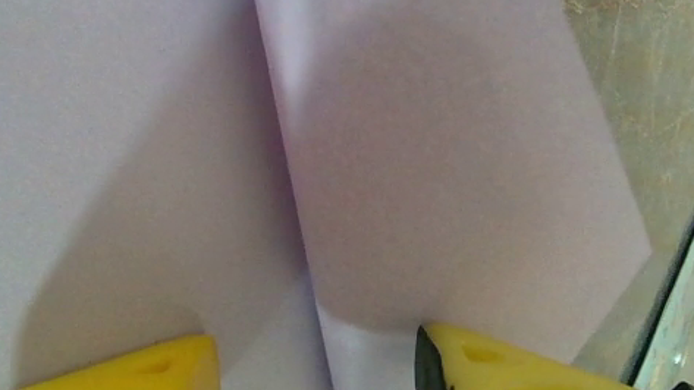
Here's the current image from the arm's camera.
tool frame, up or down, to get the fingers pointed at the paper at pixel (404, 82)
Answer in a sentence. For pointing at the paper at pixel (404, 82), the required vertical shift in the gripper frame is up.
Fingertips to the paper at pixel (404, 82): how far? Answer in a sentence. From the fingertips, the distance to the paper at pixel (404, 82) comes to 1.9 inches.
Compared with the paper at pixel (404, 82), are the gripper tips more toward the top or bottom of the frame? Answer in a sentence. The gripper tips are closer to the bottom edge than the paper at pixel (404, 82).
